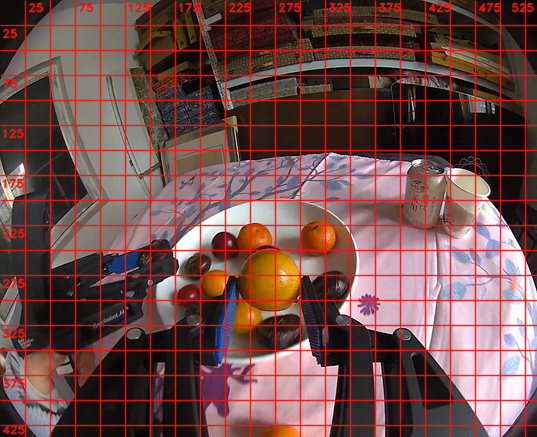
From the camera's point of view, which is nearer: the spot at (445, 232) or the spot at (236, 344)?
spot at (236, 344)

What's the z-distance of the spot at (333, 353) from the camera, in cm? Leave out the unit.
6.4

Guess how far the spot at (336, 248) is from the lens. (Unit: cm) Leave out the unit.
24.6

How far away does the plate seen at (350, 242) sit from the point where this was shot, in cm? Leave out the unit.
22.9

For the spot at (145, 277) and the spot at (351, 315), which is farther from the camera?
spot at (351, 315)

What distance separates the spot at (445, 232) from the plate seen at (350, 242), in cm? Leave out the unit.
16.8

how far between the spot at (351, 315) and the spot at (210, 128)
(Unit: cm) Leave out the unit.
124.4

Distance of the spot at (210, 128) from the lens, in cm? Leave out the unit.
111.4

